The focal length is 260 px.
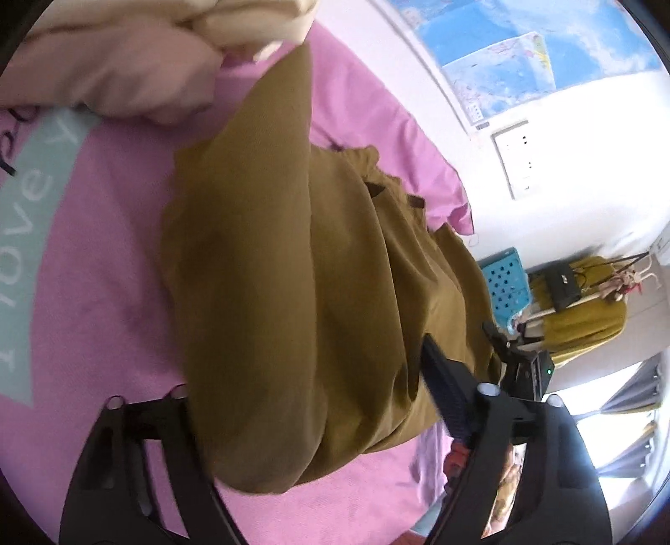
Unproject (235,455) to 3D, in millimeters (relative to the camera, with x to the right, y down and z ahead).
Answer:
(-35, 61, 66)

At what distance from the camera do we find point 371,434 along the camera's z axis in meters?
0.10

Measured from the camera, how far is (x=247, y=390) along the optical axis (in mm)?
72

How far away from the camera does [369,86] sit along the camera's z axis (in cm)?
28.1

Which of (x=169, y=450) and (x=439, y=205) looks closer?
(x=169, y=450)

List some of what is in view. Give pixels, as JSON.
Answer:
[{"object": "garment", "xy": [293, 252]}, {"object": "bed", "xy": [105, 294]}]

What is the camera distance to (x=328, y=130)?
0.31 m

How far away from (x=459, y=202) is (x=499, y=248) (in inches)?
16.00

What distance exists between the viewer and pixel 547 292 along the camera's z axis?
0.93m

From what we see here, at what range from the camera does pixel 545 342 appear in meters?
0.89

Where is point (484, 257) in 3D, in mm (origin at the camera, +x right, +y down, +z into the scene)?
(534, -55, 844)

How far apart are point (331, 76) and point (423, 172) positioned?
0.783 feet

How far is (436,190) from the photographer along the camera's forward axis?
46.2 centimetres

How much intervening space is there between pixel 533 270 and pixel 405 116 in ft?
3.60

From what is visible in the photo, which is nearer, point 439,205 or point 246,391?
point 246,391

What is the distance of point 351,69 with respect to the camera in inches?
10.05
